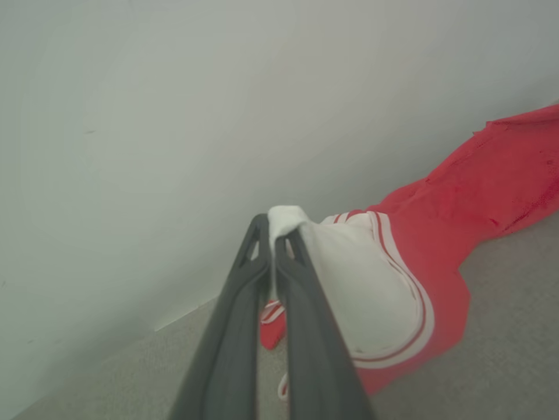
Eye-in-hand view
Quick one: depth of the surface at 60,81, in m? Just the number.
0.288
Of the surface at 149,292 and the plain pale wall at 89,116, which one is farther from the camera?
surface at 149,292
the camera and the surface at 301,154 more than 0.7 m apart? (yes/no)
No.
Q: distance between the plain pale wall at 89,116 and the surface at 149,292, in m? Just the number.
0.293
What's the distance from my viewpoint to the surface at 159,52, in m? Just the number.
0.296
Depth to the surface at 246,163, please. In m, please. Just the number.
0.393
